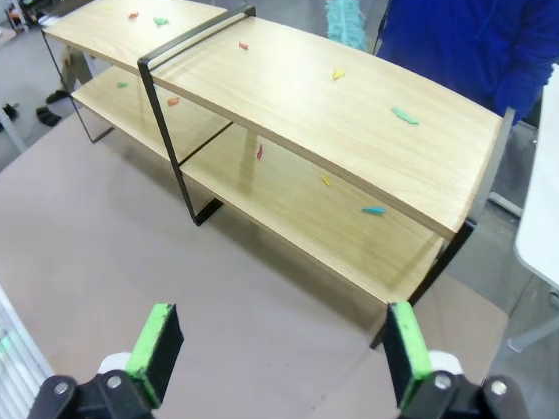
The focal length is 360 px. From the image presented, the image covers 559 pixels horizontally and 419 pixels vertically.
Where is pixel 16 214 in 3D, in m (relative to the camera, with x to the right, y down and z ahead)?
(-0.637, 0.009, 0.716)

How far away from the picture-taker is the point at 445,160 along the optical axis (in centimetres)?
31.4

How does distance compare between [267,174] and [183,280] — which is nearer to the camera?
[267,174]

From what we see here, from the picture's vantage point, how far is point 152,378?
0.103m

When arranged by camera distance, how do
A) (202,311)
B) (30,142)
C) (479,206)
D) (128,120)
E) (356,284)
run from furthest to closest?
1. (30,142)
2. (128,120)
3. (202,311)
4. (356,284)
5. (479,206)

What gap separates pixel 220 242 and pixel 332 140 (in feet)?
1.284

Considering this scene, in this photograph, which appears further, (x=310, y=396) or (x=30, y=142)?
(x=30, y=142)

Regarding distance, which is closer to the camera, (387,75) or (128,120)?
(387,75)

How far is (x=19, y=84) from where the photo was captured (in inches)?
101.30

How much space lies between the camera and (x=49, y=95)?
7.700 feet

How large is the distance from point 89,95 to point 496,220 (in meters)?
1.978

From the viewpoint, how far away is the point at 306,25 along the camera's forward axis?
2837mm

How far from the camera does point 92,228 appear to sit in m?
0.690

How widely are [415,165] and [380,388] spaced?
373mm

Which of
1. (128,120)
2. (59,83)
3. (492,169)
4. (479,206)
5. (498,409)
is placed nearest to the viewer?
(498,409)

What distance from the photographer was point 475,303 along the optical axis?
0.578 metres

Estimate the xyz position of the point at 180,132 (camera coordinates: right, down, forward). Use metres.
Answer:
(-0.175, -0.138, 0.618)

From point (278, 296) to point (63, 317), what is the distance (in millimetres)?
408

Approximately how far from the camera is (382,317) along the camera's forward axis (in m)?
0.573

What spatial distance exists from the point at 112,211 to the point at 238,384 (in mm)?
445

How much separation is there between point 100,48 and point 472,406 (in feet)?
1.986

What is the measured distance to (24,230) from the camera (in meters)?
0.687

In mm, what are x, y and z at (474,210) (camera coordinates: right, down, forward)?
(157, 0, 264)
